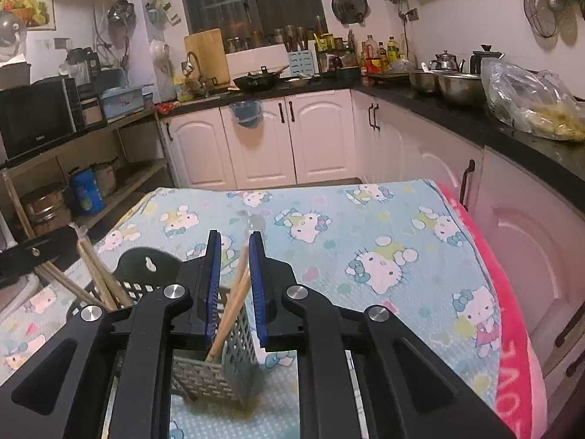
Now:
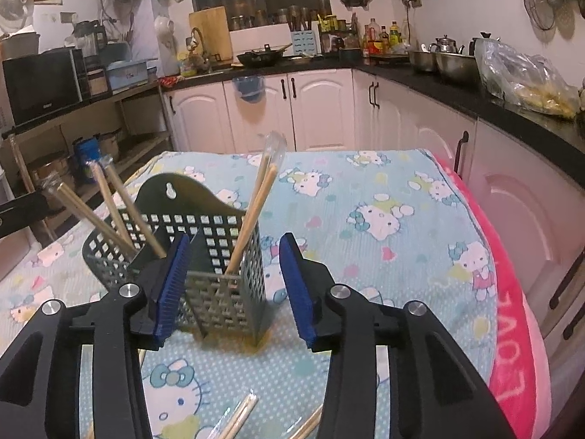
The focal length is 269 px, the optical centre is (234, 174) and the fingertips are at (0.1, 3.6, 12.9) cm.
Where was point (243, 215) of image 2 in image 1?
[227, 293]
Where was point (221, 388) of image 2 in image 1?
out of view
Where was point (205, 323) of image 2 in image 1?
[193, 390]
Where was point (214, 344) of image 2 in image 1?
[204, 408]
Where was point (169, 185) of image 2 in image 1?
[148, 259]
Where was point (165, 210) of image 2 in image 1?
[147, 281]
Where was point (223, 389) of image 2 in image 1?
out of view
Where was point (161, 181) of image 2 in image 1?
[140, 254]
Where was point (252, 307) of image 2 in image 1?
[239, 374]
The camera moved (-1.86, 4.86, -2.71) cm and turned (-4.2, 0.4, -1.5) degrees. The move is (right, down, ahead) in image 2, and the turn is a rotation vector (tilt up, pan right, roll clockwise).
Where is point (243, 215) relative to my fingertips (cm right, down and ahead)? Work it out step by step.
Match in image 1: (227, 293)
Lens distortion: too large to triangulate
Depth by eye ≈ 25.5 cm
Right of the camera = (x − centre x) × depth ÷ focal length = (243 − 234) × 25.5 ÷ 269 = 0.9 cm
Down from the camera = (y − centre y) × depth ÷ focal length = (215 − 174) × 25.5 ÷ 269 = 3.9 cm
From the fingertips = (right, down, depth) − fingertips = (0.9, 3.9, 25.5) − (0.1, 3.6, 12.9) = (0.8, 0.3, 12.6) cm
Between the fingers? no
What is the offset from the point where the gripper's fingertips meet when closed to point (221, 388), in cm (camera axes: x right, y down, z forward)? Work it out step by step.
Match in image 1: out of view, so can't triangulate
Depth by eye ≈ 19.3 cm
Right of the camera ≈ -1.2 cm
Down from the camera ≈ 20.2 cm
From the fingertips = (right, down, depth) − fingertips = (-1.2, 20.2, 19.3) − (0.1, 3.6, 12.9) = (-1.3, 16.6, 6.4) cm
Between the fingers? no
